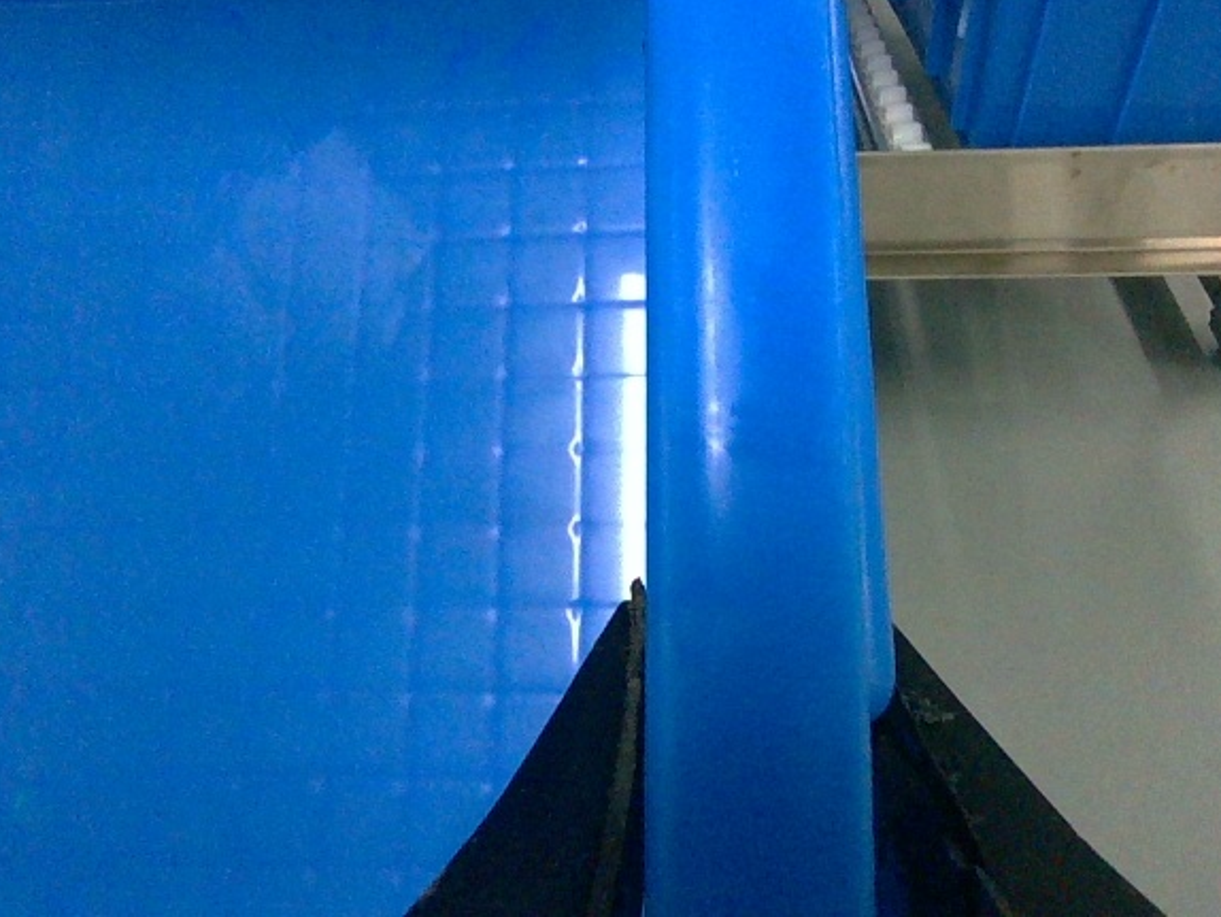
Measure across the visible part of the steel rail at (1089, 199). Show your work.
Physical size ≈ 9.6 cm
Endpoints: (1089, 148), (1091, 276)
Size in pixels = √((1091 - 1089)² + (276 - 148)²) = 128 px
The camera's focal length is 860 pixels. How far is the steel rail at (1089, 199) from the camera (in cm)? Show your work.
Distance = focal length · physical size / size in pixels = 860 · 9.6 / 128 = 64.5 cm
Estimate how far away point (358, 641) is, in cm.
22.3
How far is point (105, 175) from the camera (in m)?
0.260
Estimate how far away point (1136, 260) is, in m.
0.639
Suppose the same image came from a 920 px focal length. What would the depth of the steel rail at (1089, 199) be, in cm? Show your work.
Distance = focal length · physical size / size in pixels = 920 · 9.6 / 128 = 69.0 cm
